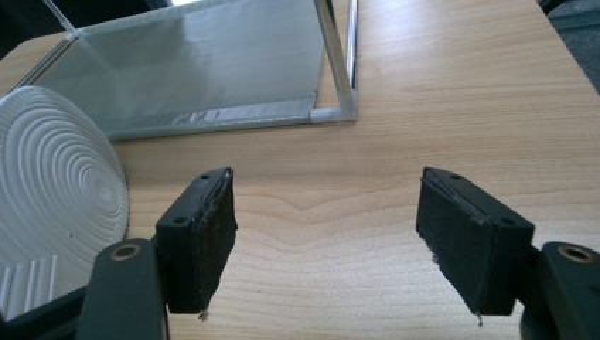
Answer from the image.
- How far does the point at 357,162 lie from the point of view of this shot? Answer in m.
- 0.216 meters
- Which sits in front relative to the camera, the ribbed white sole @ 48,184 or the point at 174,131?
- the ribbed white sole @ 48,184
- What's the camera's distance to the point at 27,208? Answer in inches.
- 6.2 inches
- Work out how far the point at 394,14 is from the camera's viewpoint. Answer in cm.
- 31.3 centimeters
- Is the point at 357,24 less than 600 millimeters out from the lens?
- yep
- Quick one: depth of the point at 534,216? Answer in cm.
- 16.6 centimeters
